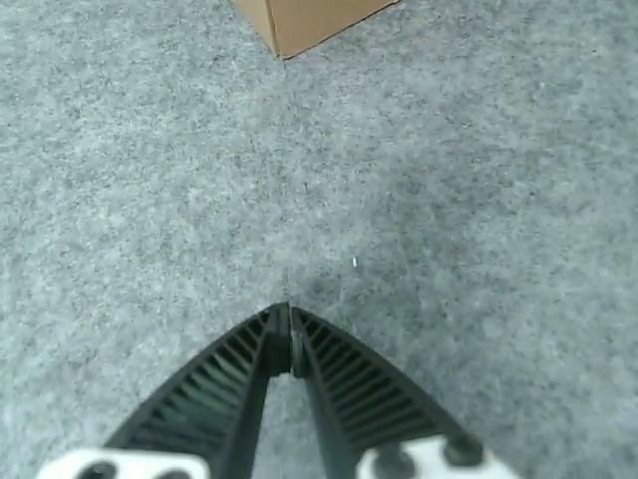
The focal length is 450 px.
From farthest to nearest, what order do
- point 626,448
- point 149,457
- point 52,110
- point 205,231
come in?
point 52,110, point 205,231, point 626,448, point 149,457

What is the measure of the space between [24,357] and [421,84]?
7.75 inches

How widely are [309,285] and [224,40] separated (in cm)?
13.4

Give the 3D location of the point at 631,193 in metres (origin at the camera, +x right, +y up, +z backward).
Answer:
(0.123, 0.018, -0.177)

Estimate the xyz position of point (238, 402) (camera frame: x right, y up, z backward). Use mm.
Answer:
(-16, -33, -91)

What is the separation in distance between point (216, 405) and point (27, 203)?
0.507 feet

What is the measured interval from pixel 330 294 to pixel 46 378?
0.108 meters

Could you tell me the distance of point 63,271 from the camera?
0.180 meters

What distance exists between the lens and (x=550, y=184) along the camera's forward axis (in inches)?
7.13

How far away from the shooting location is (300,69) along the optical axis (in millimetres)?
213

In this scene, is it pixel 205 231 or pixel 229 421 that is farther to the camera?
pixel 205 231

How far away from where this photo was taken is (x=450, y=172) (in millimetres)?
186

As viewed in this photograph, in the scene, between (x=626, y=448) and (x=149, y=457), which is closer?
(x=149, y=457)

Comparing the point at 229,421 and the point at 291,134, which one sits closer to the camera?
the point at 229,421

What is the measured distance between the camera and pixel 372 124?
198 millimetres

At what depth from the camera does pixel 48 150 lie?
0.204 m

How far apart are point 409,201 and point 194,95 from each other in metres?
0.111

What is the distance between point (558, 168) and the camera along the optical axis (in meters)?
0.184

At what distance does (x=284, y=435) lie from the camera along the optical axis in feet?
0.498

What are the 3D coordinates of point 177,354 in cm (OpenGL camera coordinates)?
(-5.1, -4.2, -16.4)

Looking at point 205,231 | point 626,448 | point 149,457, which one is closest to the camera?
point 149,457

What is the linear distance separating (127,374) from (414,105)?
0.524 feet

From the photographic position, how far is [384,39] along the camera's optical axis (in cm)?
21.6
